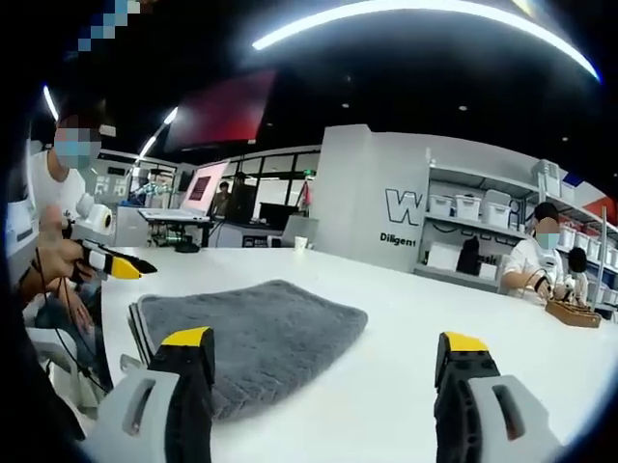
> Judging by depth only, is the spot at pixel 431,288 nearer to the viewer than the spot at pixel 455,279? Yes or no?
yes
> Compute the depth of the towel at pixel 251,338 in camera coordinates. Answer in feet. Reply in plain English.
It's 0.8 ft away.
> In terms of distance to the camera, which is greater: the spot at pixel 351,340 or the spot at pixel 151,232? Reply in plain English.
I think the spot at pixel 151,232.
